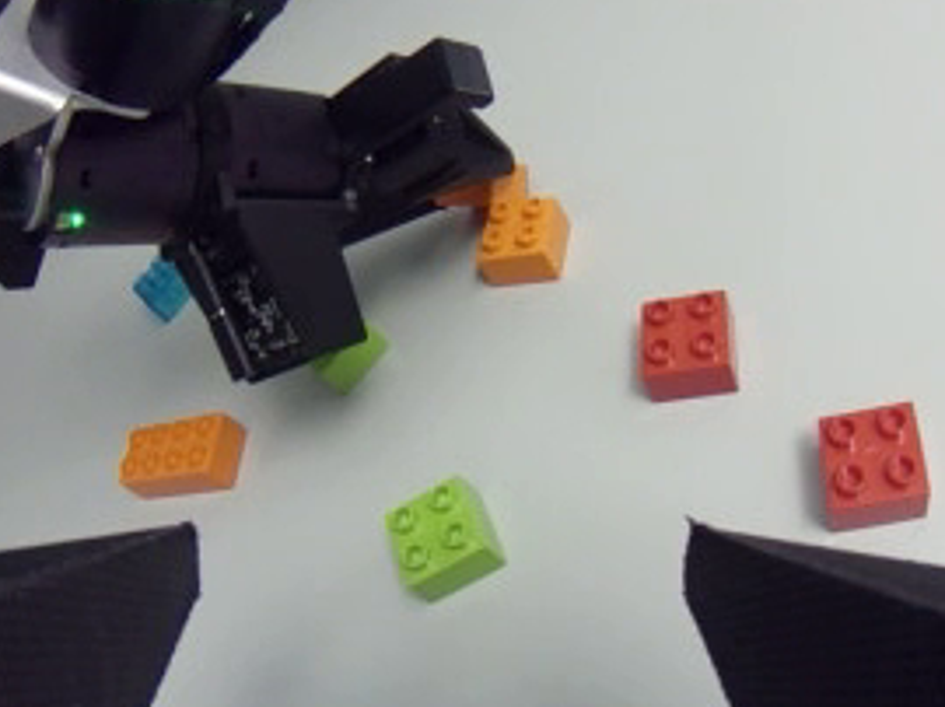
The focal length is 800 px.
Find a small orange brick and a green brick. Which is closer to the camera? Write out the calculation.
Small orange brick: pixel (183, 453), depth ≈ 35.2 cm
Green brick: pixel (449, 551), depth ≈ 25.9 cm
Depths: 25.9 < 35.2
Closer to the camera: green brick
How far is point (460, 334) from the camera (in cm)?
34.1
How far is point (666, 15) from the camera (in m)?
0.404
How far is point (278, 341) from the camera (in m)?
0.250
